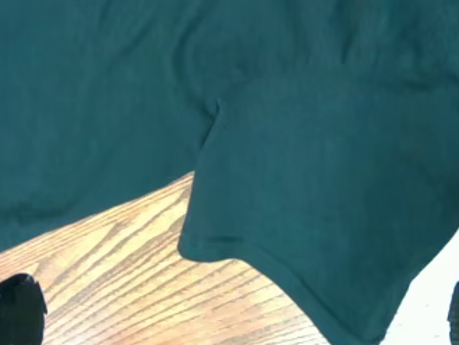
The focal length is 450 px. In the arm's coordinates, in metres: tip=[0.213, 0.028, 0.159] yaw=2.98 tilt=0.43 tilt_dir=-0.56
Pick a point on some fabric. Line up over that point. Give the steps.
Fabric: at (285, 38)
Where the gripper would land: (370, 125)
Gap right in the picture ~ -0.050 m
Gap up in the picture ~ 0.045 m
Picture right, in the arm's axes = (cos(yaw), sin(yaw)) = (cos(2.98), sin(2.98)) = (-0.987, 0.161)
Picture up, in the arm's axes = (-sin(yaw), cos(yaw)) = (-0.161, -0.987)
Move = gap right * picture right + gap up * picture up = -0.050 * (-0.987, 0.161) + 0.045 * (-0.161, -0.987) = (0.042, -0.052) m
Goal = tip + move = (0.213, 0.028) + (0.042, -0.052) = (0.255, -0.024) m
Distance to move = sqrt(0.042**2 + (-0.052)**2) = 0.067 m
Lined up to begin with (within 0.02 m)? 0.067 >= 0.02, so no
